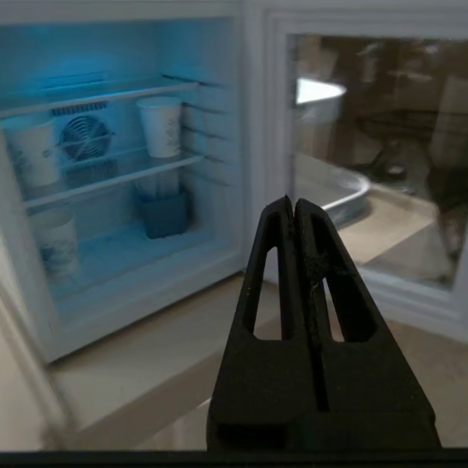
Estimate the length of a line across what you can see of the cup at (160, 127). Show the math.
Physical span ≈ 5.9 cm
Opposite edges: (142, 127), (179, 127)
Apparent span = 179 - 142 = 37 px
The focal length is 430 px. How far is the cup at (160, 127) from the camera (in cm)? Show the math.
Distance = focal length · physical span / apparent span = 430 · 5.9 / 37 = 68.6 cm
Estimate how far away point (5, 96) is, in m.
0.60
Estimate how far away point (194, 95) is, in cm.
67.4
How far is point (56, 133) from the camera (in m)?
0.67
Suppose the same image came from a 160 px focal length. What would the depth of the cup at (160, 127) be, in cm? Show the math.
Distance = focal length · physical span / apparent span = 160 · 5.9 / 37 = 25.5 cm
